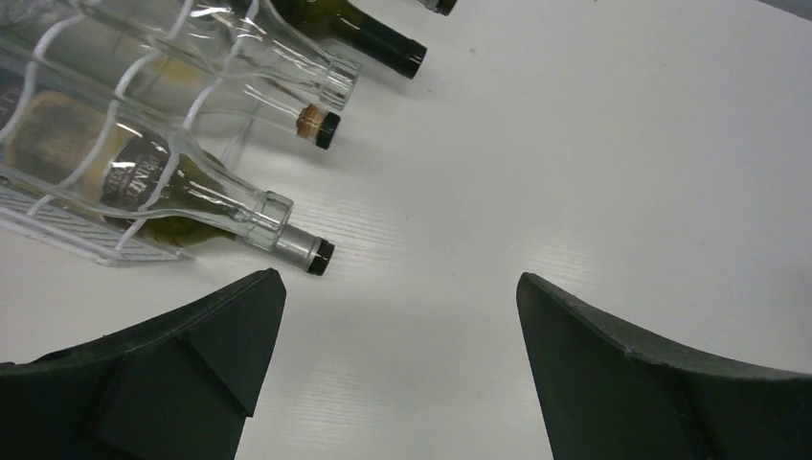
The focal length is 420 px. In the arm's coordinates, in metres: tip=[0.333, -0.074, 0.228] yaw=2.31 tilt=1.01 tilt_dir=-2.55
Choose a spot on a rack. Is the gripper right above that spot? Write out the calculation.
Rack: pixel (34, 216)
Where the gripper would land: (349, 278)
Offset right in the image ≈ -0.169 m
Offset up in the image ≈ 0.030 m
Image right, in the arm's axes = (cos(yaw), sin(yaw)) = (cos(2.31), sin(2.31)) = (-0.674, 0.739)
Image up, in the arm's axes = (-sin(yaw), cos(yaw)) = (-0.739, -0.674)
Move = offset right × image right + offset up × image up = -0.169 × (-0.674, 0.739) + 0.030 × (-0.739, -0.674) = (0.092, -0.145) m
New position = tip + move = (0.333, -0.074) + (0.092, -0.145) = (0.425, -0.219) m
Distance to move = √(0.092² + (-0.145)²) = 0.172 m
Lined up (within 0.02 m)? 0.172 ≥ 0.02, so no
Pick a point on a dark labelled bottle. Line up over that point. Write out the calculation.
Dark labelled bottle: pixel (326, 19)
Where the gripper would land: (349, 278)
Offset right in the image ≈ -0.028 m
Offset up in the image ≈ 0.201 m
Image right, in the arm's axes = (cos(yaw), sin(yaw)) = (cos(2.31), sin(2.31)) = (-0.674, 0.739)
Image up, in the arm's axes = (-sin(yaw), cos(yaw)) = (-0.739, -0.674)
Move = offset right × image right + offset up × image up = -0.028 × (-0.674, 0.739) + 0.201 × (-0.739, -0.674) = (-0.130, -0.156) m
New position = tip + move = (0.333, -0.074) + (-0.130, -0.156) = (0.203, -0.230) m
Distance to move = √((-0.130)² + (-0.156)²) = 0.203 m
Already lined up (within 0.02 m)? 0.203 ≥ 0.02, so no
